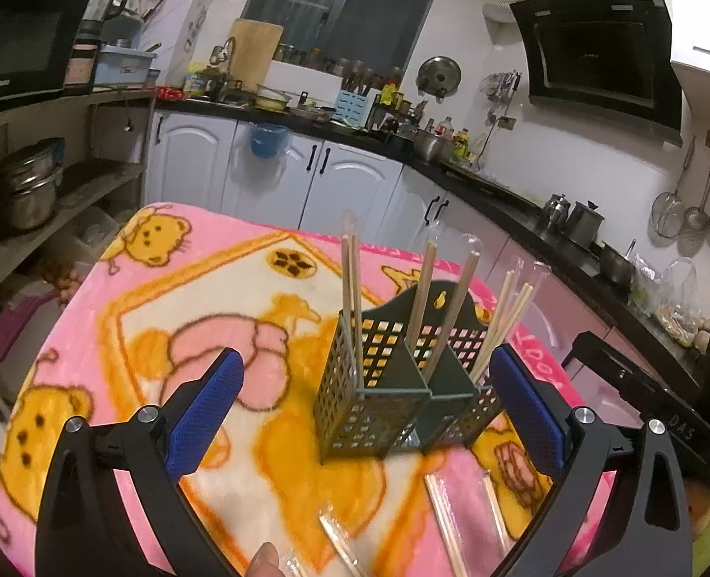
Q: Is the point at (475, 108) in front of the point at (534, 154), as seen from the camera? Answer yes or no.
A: No
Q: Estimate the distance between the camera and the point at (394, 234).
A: 142 cm
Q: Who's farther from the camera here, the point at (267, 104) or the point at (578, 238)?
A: The point at (267, 104)
